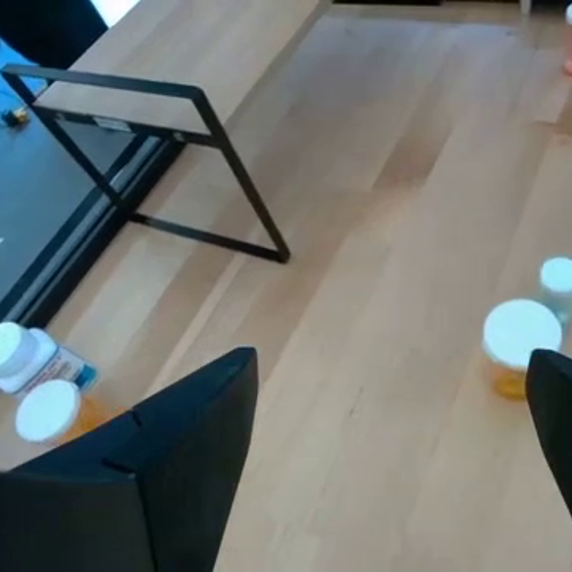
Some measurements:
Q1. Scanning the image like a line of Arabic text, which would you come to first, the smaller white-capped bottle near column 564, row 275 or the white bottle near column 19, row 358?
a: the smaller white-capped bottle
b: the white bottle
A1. a: the smaller white-capped bottle

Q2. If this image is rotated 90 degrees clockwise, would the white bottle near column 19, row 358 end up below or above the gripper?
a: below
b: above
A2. b: above

